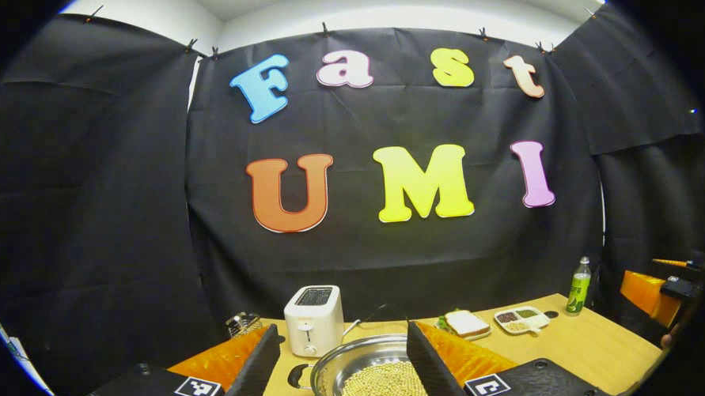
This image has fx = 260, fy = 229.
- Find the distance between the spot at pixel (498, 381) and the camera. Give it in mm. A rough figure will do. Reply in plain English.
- Depth: 56 mm.
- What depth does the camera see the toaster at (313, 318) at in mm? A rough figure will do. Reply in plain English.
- 480 mm, roughly.
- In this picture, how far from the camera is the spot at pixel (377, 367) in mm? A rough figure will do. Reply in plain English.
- About 359 mm from the camera.
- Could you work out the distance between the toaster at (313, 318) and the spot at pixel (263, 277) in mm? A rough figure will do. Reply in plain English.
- roughly 365 mm
